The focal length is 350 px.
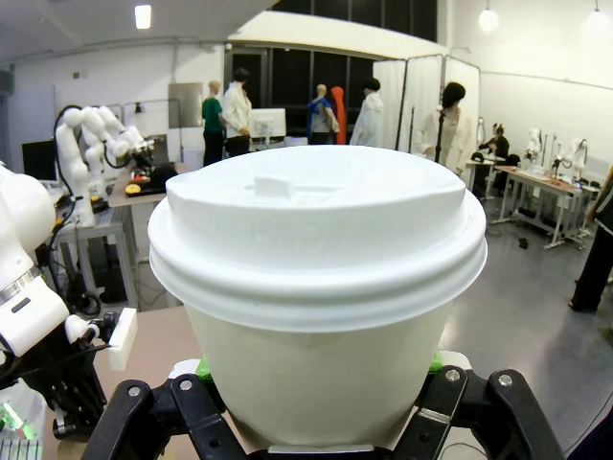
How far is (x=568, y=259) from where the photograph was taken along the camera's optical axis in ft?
11.511

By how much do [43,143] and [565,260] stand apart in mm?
5610

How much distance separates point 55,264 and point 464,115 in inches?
139.07

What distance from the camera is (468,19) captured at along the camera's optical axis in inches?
254.17

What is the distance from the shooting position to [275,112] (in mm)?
4950

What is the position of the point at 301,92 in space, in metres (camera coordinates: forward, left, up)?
(6.642, 0.114, 2.925)

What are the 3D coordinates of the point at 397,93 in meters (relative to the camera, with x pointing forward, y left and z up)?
(4.907, -1.377, 2.198)

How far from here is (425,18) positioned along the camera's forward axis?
692.6 cm

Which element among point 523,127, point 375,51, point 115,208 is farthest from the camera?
point 375,51

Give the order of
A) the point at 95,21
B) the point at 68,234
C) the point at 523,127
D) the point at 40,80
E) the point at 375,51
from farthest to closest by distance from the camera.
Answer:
the point at 375,51, the point at 523,127, the point at 40,80, the point at 95,21, the point at 68,234

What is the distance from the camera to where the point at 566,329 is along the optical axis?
2.230 m

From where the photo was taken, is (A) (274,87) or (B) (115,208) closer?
(B) (115,208)

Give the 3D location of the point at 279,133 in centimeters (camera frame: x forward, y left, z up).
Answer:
(510.1, 41.8, 156.3)

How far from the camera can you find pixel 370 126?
3534 mm

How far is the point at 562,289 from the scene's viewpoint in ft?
9.240

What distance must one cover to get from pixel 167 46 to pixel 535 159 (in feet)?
20.806

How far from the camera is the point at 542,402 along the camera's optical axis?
1.588m

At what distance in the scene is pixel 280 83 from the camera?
6.392 meters

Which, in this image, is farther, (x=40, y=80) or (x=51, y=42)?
(x=40, y=80)

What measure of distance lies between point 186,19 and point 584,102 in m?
6.757

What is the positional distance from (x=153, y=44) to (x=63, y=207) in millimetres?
4405

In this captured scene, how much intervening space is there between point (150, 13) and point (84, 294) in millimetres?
3433
